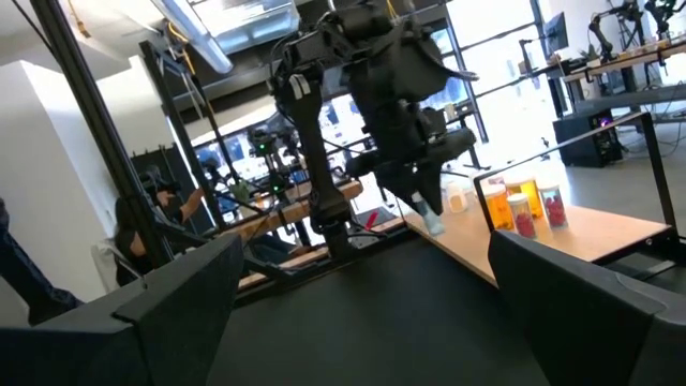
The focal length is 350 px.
[INFO] pixel (652, 361) depth value: 5.9 cm
[INFO] distance camera to pixel (428, 338): 43.9 cm
[INFO] viewer distance to pixel (588, 122): 316.0 cm
[INFO] 3D dist pixel (509, 207) to pixel (312, 294): 41.1 cm
[INFO] which farther pixel (252, 233) vs pixel (509, 207): Pixel (252, 233)
[INFO] farther from camera (pixel (422, 321) vs pixel (312, 294)): Pixel (312, 294)
